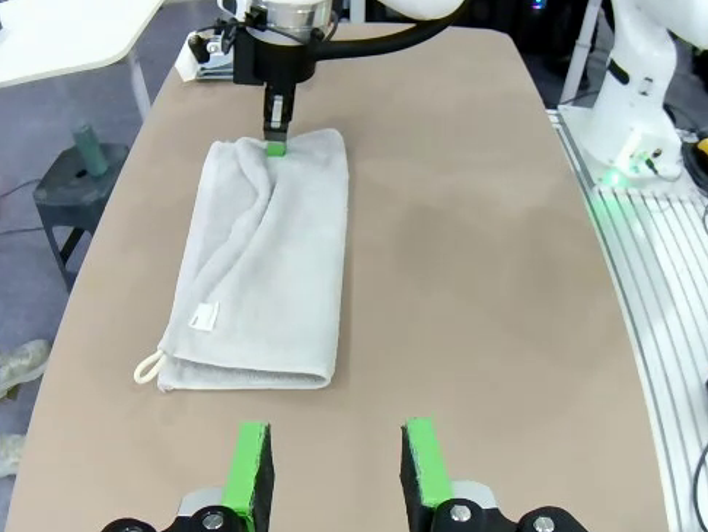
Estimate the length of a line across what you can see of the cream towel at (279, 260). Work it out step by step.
Actual span ≈ 17.5 cm
Opposite edges: (184, 255), (344, 265)
Apparent span = sqrt((344 - 184)^2 + (265 - 255)^2) = 160 px
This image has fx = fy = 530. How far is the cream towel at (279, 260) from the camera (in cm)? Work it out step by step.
Depth = focal length * actual span / apparent span = 530 * 17.5 / 160 = 58.0 cm
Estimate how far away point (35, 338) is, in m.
1.541
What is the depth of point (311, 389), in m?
0.470
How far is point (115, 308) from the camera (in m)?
0.525
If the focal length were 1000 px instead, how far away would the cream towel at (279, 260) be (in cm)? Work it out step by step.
Depth = focal length * actual span / apparent span = 1000 * 17.5 / 160 = 109.4 cm
